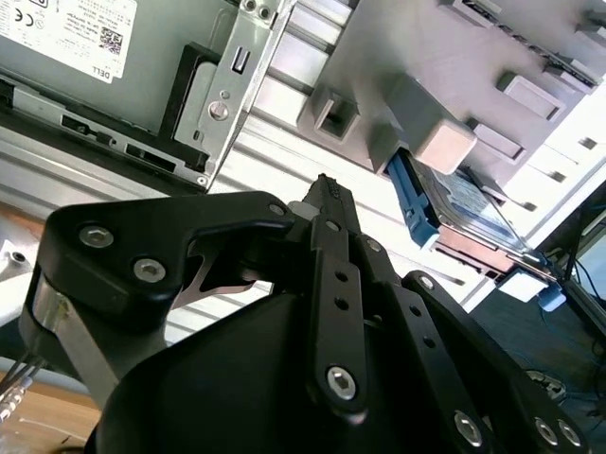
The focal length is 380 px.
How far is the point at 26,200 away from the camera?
0.41 meters

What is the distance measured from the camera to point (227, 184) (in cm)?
39.4

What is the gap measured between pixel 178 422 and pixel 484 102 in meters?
0.36

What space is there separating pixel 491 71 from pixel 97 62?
11.85 inches

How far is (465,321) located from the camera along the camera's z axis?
110 millimetres

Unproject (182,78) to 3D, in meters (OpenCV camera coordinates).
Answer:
(-0.057, -0.069, 0.177)

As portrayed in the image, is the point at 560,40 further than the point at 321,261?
Yes

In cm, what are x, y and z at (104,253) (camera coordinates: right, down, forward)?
(-4.0, 0.6, 7.5)

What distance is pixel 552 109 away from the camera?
32.7 centimetres

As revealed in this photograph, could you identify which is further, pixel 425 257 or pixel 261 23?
pixel 425 257

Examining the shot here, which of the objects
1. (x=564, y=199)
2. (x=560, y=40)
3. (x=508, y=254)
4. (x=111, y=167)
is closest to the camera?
(x=111, y=167)

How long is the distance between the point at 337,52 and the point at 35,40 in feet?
0.72

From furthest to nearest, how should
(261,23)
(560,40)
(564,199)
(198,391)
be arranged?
(564,199)
(560,40)
(261,23)
(198,391)

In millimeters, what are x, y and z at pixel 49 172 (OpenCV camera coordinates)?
(-266, -54, 391)

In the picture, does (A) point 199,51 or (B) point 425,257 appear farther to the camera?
(B) point 425,257

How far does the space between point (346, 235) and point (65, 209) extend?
0.08m

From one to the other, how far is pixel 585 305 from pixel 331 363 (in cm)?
129.7

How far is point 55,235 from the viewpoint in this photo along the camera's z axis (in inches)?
2.91

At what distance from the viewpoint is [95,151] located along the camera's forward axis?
0.20 m

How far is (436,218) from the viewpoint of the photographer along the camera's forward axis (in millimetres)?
236

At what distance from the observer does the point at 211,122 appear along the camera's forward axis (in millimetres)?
186

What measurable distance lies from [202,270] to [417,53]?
11.56 inches

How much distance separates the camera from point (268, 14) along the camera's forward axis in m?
0.16
